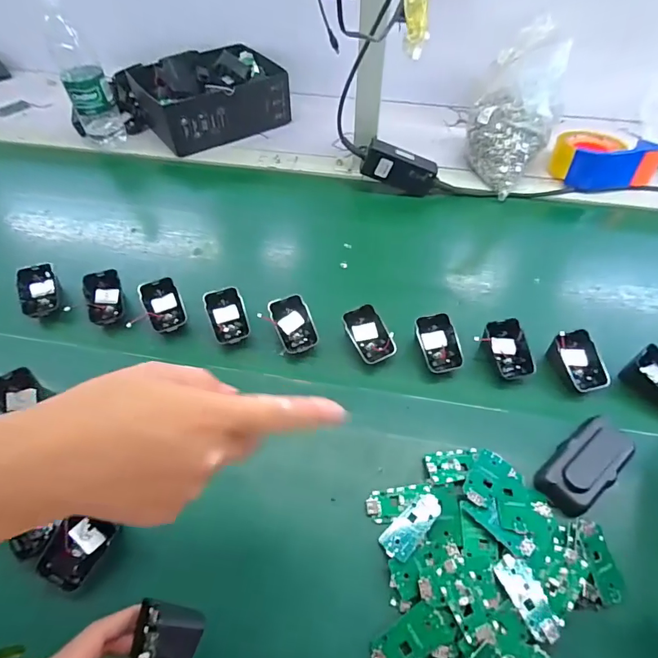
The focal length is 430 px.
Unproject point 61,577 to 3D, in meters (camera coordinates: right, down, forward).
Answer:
(-0.231, 0.215, 0.368)

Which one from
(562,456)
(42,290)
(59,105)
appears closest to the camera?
(562,456)

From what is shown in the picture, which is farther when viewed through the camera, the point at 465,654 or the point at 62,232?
the point at 62,232

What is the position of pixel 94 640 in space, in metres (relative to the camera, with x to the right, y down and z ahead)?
(-0.155, 0.206, 0.281)

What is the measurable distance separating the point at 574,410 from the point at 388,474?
224 mm

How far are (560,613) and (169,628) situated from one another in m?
0.309

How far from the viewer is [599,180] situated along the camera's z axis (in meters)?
0.690

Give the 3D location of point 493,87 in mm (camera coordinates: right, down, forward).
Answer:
(277, -407, 718)

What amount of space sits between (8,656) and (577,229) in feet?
3.087

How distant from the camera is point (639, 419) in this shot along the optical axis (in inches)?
17.94

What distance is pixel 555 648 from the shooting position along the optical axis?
1.121ft

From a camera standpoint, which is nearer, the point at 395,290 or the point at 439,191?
the point at 439,191

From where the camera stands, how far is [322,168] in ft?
2.421

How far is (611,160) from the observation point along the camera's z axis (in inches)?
26.46

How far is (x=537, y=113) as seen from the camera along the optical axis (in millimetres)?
601

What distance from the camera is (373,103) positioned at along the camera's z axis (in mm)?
630

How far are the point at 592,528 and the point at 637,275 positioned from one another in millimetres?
534

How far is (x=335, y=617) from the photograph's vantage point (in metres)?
0.376

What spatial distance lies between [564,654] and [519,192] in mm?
609

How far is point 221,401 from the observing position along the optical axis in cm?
24.2

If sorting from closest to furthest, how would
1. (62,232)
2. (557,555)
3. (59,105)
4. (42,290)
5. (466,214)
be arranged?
1. (557,555)
2. (42,290)
3. (62,232)
4. (466,214)
5. (59,105)

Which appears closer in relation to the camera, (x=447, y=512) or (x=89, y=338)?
(x=447, y=512)

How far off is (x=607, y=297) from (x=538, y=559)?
1.239 ft
